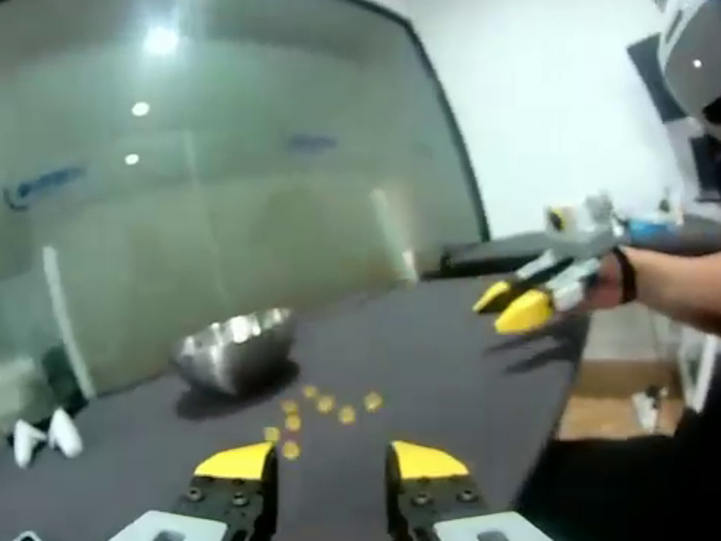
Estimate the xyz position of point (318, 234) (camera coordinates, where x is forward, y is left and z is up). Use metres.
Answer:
(0.936, 0.128, 0.110)

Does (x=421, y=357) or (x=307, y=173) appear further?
(x=307, y=173)

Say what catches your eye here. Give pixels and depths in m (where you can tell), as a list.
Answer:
- glass wall (190, 163)
- stainless steel bowl (236, 348): 0.332 m
- dark grey table (471, 366): 0.327 m

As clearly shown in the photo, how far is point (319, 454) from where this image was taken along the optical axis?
0.750ft

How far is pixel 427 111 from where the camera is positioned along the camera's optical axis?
1.401 meters

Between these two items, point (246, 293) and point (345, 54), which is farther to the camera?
point (345, 54)

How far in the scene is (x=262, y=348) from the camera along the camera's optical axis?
0.356 metres

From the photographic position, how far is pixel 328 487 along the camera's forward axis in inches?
7.22

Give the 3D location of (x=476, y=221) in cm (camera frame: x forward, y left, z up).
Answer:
(157.7, -62.2, 27.0)

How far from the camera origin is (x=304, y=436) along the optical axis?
260mm

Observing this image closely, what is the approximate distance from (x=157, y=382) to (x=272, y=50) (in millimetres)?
1084

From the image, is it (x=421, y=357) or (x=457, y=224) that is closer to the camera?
(x=421, y=357)

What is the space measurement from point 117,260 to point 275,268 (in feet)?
1.404

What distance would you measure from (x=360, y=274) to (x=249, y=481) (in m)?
0.959

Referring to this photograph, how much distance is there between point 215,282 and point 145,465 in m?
0.549

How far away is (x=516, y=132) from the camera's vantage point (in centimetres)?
136.2

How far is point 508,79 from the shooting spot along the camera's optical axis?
1.282 m

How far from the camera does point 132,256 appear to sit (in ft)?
1.913
